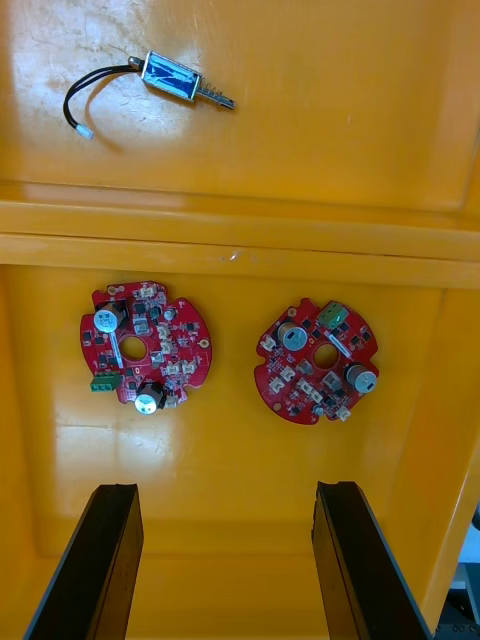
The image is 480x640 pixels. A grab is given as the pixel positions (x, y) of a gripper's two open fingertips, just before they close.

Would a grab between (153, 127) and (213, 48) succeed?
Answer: Yes

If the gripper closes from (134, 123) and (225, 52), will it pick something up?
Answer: Yes

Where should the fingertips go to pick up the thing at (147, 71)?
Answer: [[181, 121], [202, 53]]

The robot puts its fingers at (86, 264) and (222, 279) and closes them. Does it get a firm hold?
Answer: No

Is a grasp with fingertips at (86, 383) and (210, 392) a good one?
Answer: Yes

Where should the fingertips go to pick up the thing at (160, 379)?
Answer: [[88, 374], [217, 367]]

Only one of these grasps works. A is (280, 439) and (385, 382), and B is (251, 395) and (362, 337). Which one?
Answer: B

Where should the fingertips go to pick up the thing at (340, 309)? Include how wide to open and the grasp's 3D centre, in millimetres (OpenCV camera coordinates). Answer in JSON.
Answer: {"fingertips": [[283, 425], [378, 359]], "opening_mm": 86, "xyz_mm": [74, 61, 290]}

